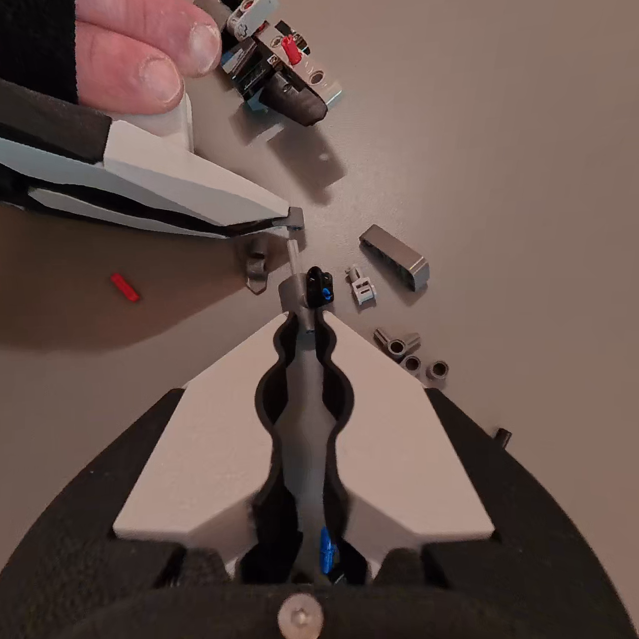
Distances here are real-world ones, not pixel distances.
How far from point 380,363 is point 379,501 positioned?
43 mm

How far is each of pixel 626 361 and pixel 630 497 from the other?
0.050m

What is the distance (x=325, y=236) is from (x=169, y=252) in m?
0.070

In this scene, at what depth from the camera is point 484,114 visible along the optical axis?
17.9cm

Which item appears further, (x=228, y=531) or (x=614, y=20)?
(x=614, y=20)

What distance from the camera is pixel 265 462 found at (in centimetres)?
7.2

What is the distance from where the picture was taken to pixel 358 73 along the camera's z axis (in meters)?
0.189

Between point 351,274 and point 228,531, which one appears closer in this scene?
point 228,531

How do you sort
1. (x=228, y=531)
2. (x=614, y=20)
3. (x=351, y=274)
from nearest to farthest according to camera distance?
(x=228, y=531) < (x=351, y=274) < (x=614, y=20)

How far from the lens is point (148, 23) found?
124 mm

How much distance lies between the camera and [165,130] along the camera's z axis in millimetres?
135

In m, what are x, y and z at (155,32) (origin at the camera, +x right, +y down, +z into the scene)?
(-0.051, -0.087, 0.126)

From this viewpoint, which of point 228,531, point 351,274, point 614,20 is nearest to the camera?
point 228,531

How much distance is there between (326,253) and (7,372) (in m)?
0.151

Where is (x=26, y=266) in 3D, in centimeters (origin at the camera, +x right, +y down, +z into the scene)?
(-13.7, -2.3, 17.7)

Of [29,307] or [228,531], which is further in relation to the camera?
[29,307]

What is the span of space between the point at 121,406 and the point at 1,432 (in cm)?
5.5

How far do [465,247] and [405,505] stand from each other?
4.96 inches

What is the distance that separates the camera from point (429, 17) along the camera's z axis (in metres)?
0.192

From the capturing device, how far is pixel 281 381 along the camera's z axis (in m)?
0.101

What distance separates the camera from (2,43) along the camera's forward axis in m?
0.108

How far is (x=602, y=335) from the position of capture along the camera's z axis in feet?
0.505

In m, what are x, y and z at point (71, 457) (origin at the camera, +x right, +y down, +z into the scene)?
(-0.106, 0.059, 0.155)
